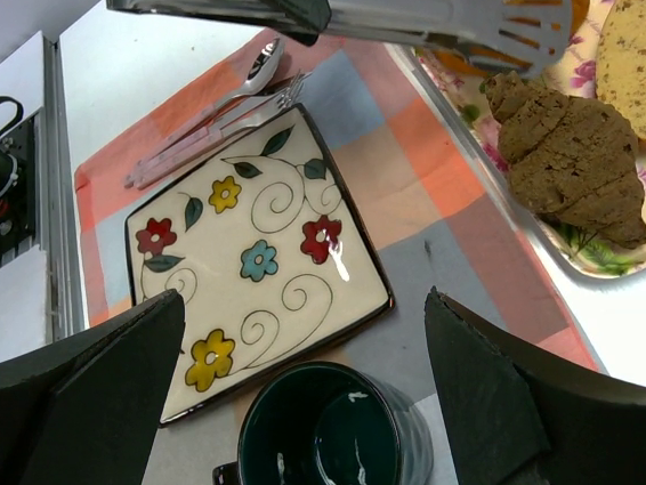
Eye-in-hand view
Q1. The surface at (25, 14) is how far from the camera?
A1. 0.71 metres

Q2. From the camera's point of view, is the surface at (169, 271) more than 0.25 metres away? True or false?
A2. true

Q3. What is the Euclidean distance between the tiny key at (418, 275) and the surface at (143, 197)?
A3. tiny key not visible

